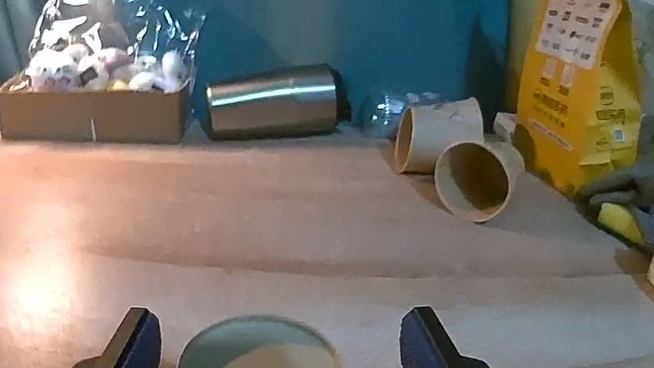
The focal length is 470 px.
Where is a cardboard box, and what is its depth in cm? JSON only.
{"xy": [95, 110], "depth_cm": 51.8}
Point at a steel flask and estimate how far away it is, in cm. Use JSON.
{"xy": [272, 99], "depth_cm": 53.4}
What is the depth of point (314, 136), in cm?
58.4
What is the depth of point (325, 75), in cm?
54.6
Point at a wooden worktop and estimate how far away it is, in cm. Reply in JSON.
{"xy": [136, 242], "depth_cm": 34.7}
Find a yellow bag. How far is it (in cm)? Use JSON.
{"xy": [581, 76], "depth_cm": 39.3}
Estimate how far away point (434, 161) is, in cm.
45.5
